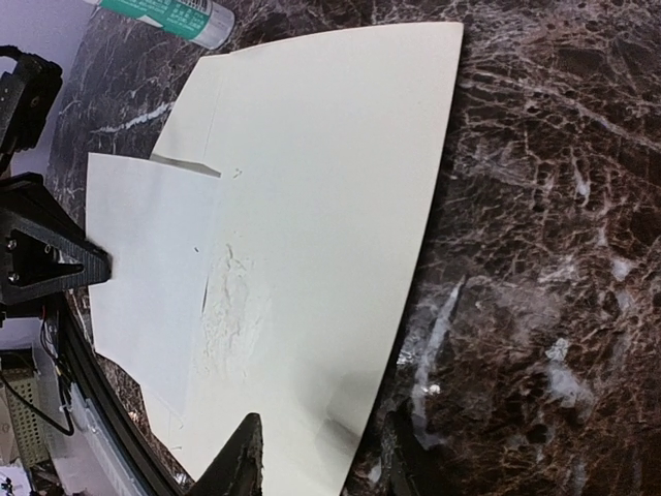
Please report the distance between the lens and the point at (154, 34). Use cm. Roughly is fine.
21 cm

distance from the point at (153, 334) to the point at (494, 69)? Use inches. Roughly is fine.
7 in

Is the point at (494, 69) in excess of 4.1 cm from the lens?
yes

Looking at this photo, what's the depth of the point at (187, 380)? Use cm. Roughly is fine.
16 cm

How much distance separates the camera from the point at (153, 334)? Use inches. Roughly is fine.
7 in

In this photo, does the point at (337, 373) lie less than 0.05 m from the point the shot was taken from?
no

